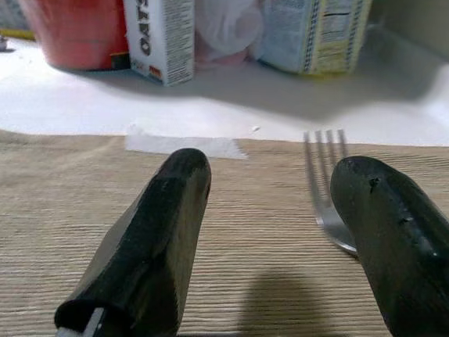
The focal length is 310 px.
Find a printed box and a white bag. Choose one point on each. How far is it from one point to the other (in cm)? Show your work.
Printed box: pixel (319, 12), depth: about 26.3 cm
White bag: pixel (234, 8), depth: about 25.7 cm
Offset across the image: about 7.2 cm
Depth offset = 26.3 - 25.7 = 0.6 cm
Straight-line distance = sqrt(offset across the image^2 + depth offset^2) = sqrt(7.2^2 + 0.6^2) = 7.2 cm
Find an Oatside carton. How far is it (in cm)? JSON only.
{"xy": [159, 16], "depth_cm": 22.5}
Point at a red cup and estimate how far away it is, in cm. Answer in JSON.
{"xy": [73, 12], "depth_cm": 24.4}
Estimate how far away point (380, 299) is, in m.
0.076
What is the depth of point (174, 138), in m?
0.187
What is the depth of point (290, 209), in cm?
14.1
